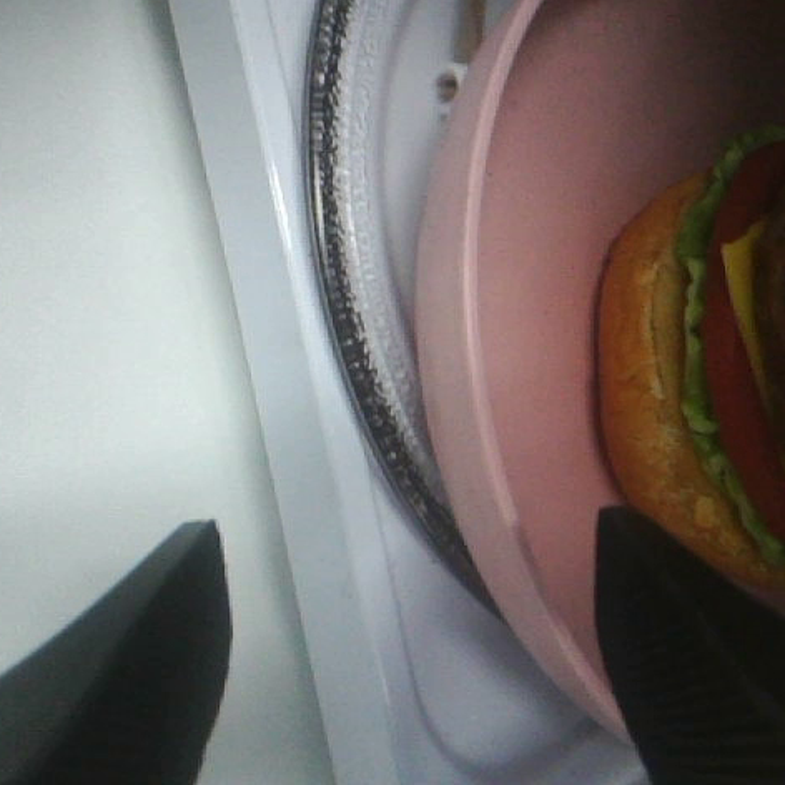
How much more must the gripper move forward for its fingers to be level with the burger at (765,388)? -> 6.2 centimeters
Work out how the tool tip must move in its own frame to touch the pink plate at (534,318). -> right by 3.4 centimeters / up by 0.9 centimeters / forward by 8.8 centimeters
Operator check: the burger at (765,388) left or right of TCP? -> right
